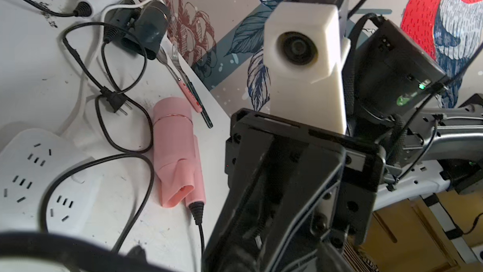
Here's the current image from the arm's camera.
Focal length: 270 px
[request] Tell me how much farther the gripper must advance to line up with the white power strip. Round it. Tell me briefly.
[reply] 0.16 meters more.
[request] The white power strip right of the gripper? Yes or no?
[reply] no
